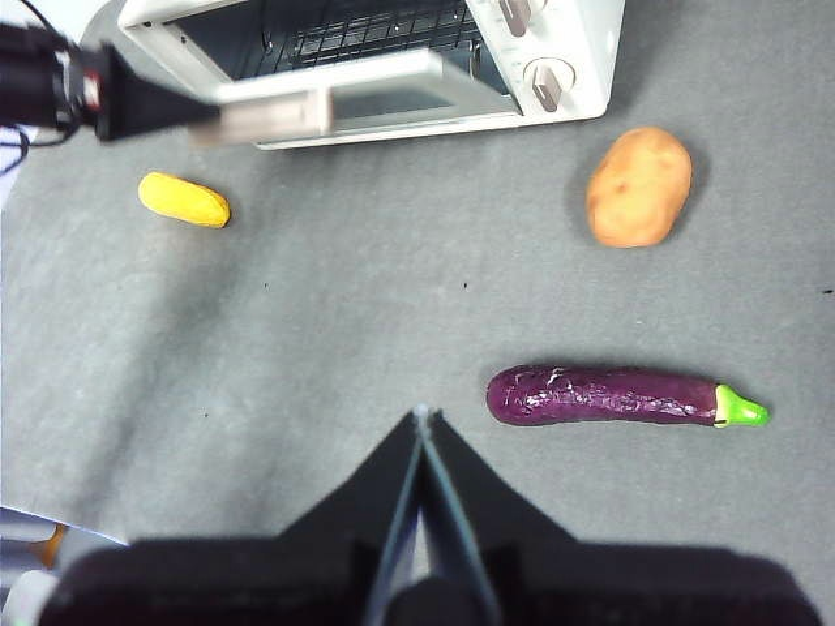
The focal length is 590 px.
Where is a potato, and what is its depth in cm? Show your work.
Location: (639, 185)
Opposite edges: (608, 245), (668, 133)
Span in the image = sqrt((668 - 608)^2 + (245 - 133)^2) = 127 px
Physical span: about 8.7 cm
Depth = focal length * physical span / span in the image = 590 * 8.7 / 127 = 40.4 cm
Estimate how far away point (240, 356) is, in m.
0.568
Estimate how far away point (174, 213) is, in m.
0.638
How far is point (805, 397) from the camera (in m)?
0.359
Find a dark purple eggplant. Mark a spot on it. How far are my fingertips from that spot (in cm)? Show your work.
Where the fingertips would meet: at (427, 424), depth: about 13.4 cm
Dark purple eggplant: at (529, 394), depth: about 39.1 cm
Ahead = object depth - fingertip depth = 39.1 - 13.4 = 25.7 cm
Right of the fingertips: about 6.7 cm
Down from the fingertips: about 3.0 cm
Total distance = sqrt(ahead^2 + right^2 + down^2) = sqrt(25.7^2 + 6.7^2 + 3.0^2) = 26.7 cm
